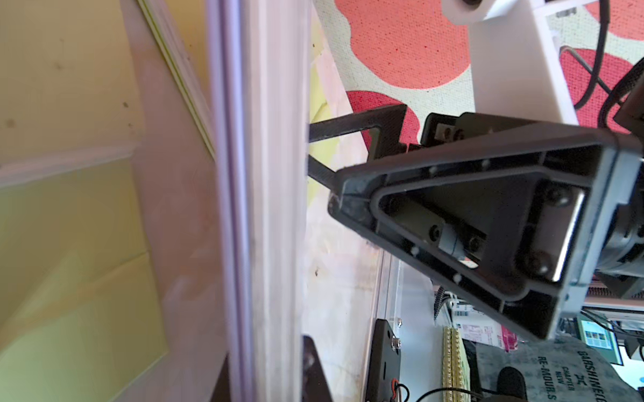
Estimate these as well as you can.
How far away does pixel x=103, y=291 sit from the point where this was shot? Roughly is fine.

Close to 0.12 m.

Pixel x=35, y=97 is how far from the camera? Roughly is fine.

Estimated at 0.09 m.

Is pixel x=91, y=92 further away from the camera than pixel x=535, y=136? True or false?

False

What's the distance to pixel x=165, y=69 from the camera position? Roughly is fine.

About 0.15 m.

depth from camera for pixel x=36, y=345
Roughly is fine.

It's roughly 0.10 m from the lens.

